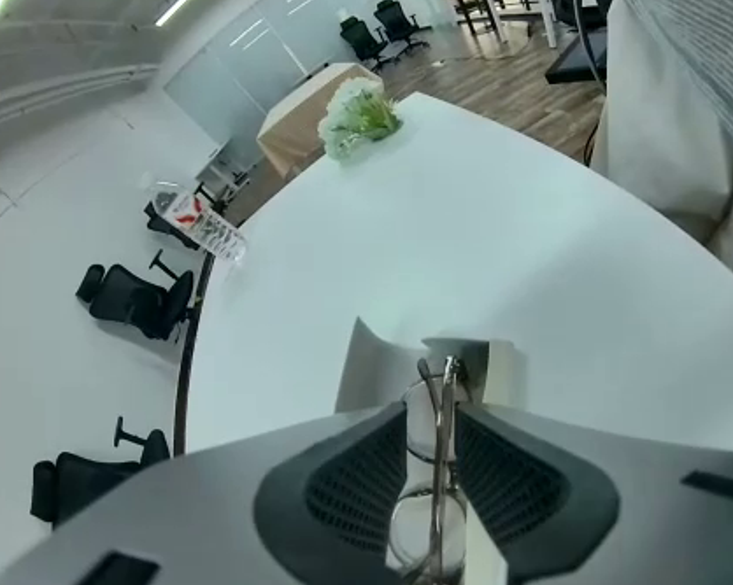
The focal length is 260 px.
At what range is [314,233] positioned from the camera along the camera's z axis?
38.3cm

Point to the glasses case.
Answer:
(379,359)

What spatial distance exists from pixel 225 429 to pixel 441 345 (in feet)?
0.981

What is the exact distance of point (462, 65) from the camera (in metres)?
2.099

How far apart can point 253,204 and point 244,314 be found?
11.635 feet

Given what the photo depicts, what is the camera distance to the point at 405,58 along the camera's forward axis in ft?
10.609

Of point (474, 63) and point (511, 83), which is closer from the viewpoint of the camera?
point (511, 83)

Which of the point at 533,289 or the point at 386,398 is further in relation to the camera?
the point at 386,398

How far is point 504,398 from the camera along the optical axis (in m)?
0.132

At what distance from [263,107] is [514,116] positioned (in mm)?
4380

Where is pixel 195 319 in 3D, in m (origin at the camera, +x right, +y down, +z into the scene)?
(-1.517, 0.251, 2.249)

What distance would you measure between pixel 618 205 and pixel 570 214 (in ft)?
0.133

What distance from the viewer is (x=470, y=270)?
20.3cm

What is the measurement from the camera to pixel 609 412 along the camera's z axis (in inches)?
4.04

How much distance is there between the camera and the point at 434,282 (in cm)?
22.0

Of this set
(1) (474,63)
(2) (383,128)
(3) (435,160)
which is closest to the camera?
(3) (435,160)

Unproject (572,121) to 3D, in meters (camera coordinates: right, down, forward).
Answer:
(1.125, -0.981, 1.021)

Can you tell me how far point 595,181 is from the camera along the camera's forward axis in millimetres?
160
